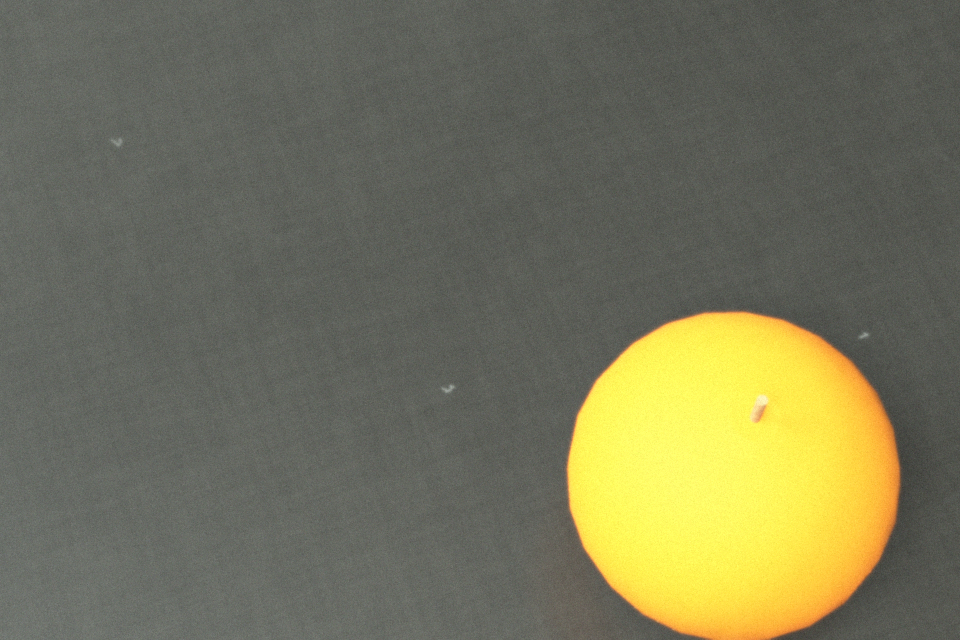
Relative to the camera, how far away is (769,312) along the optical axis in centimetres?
48.5

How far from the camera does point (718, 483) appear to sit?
1.271ft

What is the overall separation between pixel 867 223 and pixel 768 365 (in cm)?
11.5

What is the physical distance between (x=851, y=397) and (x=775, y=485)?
0.102 ft

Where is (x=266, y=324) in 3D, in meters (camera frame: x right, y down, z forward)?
(-0.059, 0.001, 0.481)

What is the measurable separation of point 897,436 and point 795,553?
9.3 centimetres

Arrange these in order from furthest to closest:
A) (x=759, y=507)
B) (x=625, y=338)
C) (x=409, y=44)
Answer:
1. (x=409, y=44)
2. (x=625, y=338)
3. (x=759, y=507)

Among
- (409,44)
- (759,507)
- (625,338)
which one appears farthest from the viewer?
(409,44)

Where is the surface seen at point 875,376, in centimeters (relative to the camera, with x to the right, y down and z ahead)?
(10.8, 1.5, 47.7)

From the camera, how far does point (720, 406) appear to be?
15.48 inches

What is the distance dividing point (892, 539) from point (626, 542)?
94 millimetres

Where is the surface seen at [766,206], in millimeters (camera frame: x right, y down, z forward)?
(82, -33, 500)

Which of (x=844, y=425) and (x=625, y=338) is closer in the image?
(x=844, y=425)

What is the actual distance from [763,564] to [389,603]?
0.347 feet

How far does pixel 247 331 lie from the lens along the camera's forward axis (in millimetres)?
480

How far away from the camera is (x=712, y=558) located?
390mm

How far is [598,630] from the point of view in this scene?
0.445 m

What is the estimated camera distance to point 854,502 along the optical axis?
15.48 inches

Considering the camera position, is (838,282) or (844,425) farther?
(838,282)

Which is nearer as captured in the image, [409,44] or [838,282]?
[838,282]

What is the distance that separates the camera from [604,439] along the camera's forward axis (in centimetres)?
40.4

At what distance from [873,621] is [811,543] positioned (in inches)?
2.72

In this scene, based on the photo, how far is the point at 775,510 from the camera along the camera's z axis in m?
0.387
